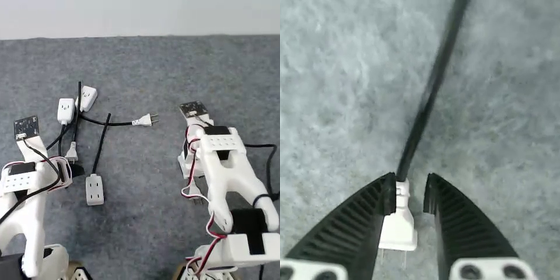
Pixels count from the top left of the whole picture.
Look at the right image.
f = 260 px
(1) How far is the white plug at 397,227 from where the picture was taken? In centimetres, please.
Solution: 13.5 centimetres.
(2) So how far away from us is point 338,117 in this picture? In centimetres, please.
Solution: 12.7 centimetres.
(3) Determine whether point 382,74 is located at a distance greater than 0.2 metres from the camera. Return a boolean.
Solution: False
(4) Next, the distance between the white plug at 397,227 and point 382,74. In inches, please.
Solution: 3.0 inches.
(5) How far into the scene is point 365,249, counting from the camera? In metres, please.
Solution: 0.086 metres.
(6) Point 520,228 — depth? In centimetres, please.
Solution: 15.5 centimetres.
